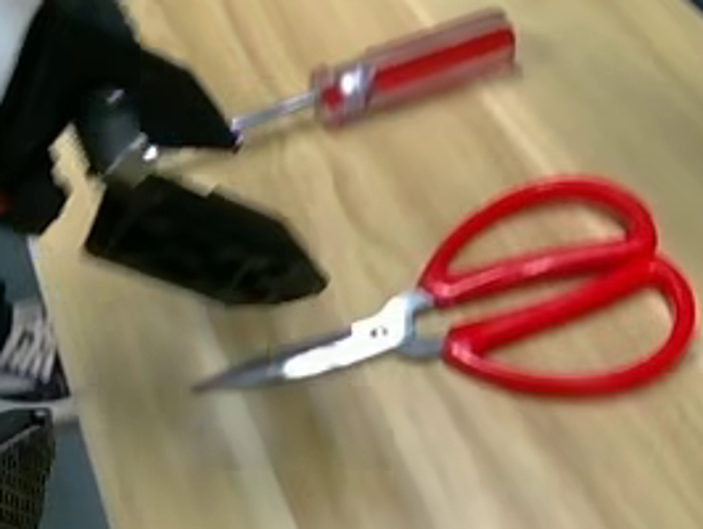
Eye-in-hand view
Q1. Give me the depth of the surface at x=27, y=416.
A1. Roughly 96 millimetres.

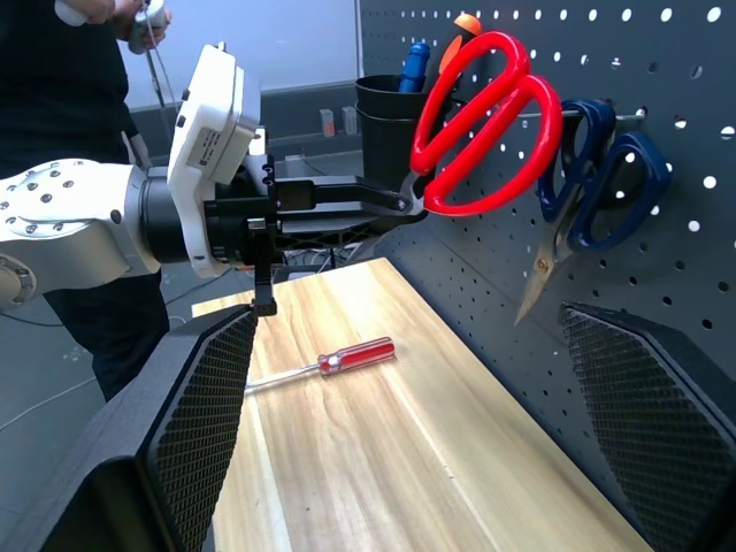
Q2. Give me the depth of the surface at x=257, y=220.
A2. Roughly 235 millimetres.

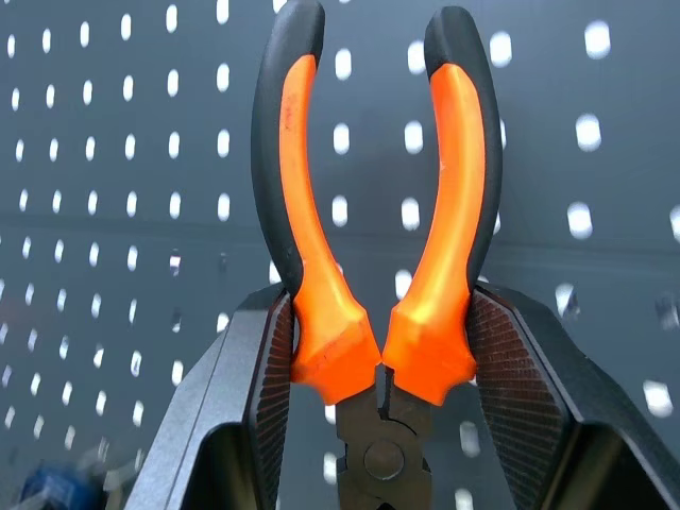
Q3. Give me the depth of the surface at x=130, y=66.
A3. Roughly 170 millimetres.

